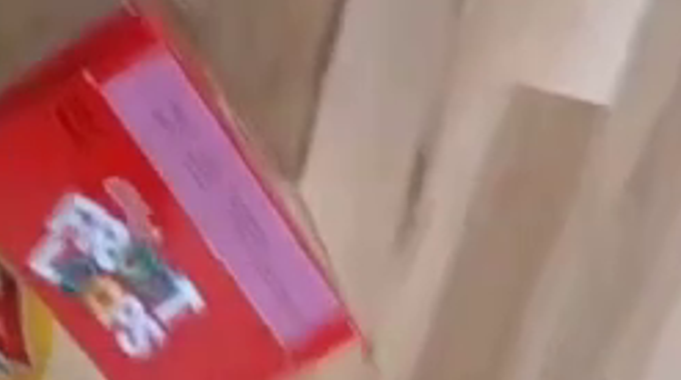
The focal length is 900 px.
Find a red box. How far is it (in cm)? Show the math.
Location: (97, 169)
Opposite edges: (49, 304), (255, 160)
Size in pixels = sqrt((255 - 49)^2 + (304 - 160)^2) = 251 px
True size ≈ 4.2 cm
Depth = focal length * true size / size in pixels = 900 * 4.2 / 251 = 15.1 cm
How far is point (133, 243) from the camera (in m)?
0.147
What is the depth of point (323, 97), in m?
0.262
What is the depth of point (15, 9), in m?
0.242
